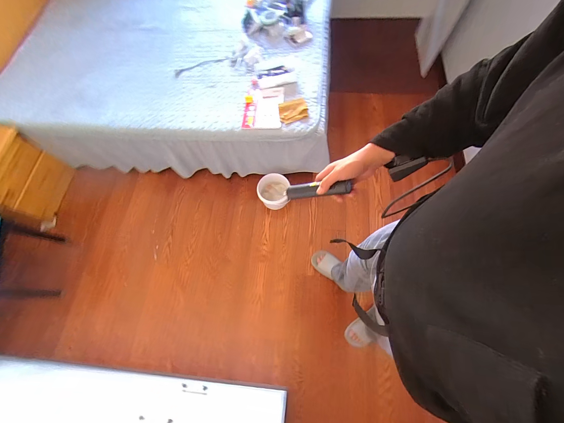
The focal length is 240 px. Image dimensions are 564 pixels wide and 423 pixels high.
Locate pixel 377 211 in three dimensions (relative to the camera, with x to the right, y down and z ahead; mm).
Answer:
(603, -1, 1532)

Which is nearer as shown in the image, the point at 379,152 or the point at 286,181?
the point at 379,152

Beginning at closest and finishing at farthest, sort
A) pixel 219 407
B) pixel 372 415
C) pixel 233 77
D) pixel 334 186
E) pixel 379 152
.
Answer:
1. pixel 379 152
2. pixel 334 186
3. pixel 219 407
4. pixel 372 415
5. pixel 233 77

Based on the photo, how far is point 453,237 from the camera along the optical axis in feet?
0.87

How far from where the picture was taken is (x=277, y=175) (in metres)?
1.47

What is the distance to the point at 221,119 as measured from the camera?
1313 mm

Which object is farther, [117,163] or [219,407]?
[117,163]

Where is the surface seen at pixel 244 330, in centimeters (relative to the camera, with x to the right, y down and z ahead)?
(-20.6, 65.8, 133.8)

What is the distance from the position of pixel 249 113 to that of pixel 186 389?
1.34 m

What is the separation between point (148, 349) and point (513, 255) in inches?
63.95

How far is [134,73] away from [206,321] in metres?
1.57

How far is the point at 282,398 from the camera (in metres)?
1.15

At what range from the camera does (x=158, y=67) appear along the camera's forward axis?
1517mm

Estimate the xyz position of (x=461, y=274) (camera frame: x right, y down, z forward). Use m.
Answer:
(0.186, 0.065, 0.251)

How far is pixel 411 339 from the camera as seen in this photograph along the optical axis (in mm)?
317

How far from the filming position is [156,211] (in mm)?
1585

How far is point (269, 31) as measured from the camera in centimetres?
148.5

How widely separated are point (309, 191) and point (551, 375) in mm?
457

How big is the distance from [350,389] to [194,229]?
4.058 feet

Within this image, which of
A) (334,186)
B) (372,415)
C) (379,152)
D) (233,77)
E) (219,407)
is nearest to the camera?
(379,152)

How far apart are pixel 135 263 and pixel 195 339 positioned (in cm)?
60.5

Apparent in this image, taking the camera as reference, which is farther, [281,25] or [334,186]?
[281,25]

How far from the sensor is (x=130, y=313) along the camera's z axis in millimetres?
1416
